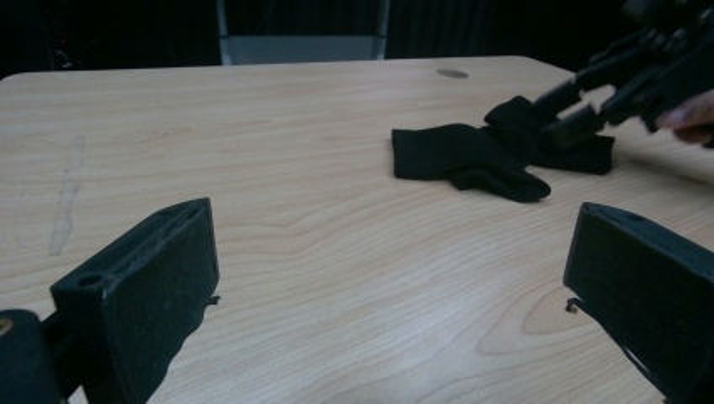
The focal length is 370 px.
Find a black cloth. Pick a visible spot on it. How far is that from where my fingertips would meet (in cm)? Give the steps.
Where the fingertips would meet: at (388, 226), depth ≈ 11.4 cm
Black cloth: at (460, 154), depth ≈ 28.6 cm
Forward = object depth - fingertip depth = 28.6 - 11.4 = 17.2 cm
Right of the fingertips ≈ 7.1 cm
Down from the fingertips ≈ -4.5 cm
Straight-line distance = √(forward² + right² + down²) = √(17.2² + 7.1² + (-4.5)²) = 19.1 cm
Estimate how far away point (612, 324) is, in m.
0.078
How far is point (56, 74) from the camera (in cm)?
40.9
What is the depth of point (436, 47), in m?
2.064
